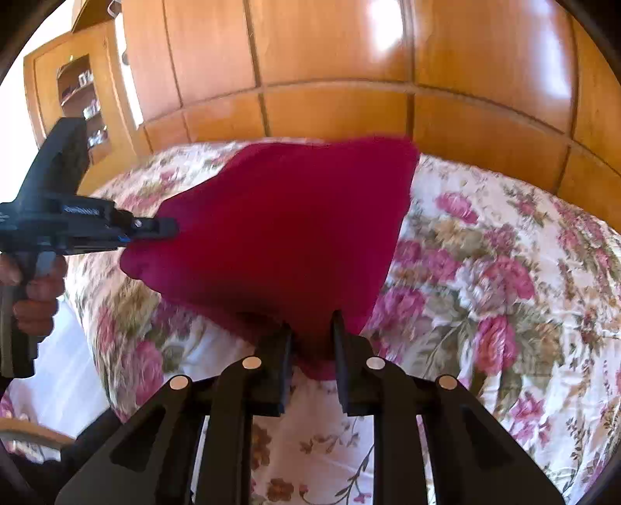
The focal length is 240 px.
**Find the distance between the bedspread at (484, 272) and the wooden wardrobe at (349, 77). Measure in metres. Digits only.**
0.484

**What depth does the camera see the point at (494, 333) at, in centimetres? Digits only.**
14.3

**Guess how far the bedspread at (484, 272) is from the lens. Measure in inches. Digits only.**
7.4

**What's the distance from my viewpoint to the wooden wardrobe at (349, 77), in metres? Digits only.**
0.414

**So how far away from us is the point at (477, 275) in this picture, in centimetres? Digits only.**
18.5

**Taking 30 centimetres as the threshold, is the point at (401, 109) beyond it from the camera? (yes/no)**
Yes

